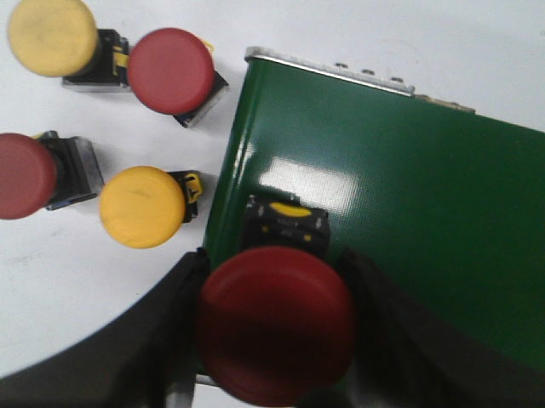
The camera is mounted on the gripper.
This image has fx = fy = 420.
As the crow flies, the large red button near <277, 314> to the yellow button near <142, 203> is 4.3 inches.
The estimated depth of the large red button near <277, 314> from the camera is 3.9 inches.
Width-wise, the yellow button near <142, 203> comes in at 1.5 inches.
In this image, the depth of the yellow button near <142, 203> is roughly 7.4 inches.
